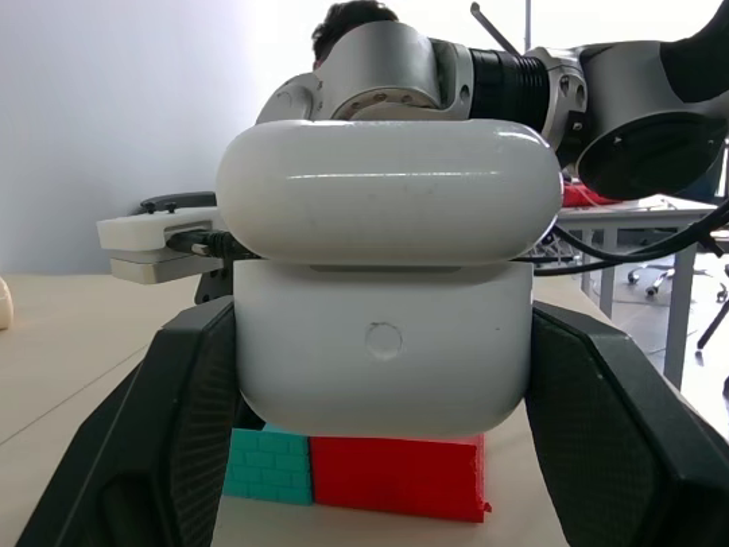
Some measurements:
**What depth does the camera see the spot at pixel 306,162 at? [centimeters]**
Maybe 7.7 centimeters.

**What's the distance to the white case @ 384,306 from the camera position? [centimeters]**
The white case @ 384,306 sits about 8.5 centimeters away.

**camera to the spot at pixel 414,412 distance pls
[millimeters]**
Looks like 85 millimeters.

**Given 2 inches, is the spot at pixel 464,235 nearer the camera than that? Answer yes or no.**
no

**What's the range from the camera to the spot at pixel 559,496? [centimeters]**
I'd say 8.0 centimeters.

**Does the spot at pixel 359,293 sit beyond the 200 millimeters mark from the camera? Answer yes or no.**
no

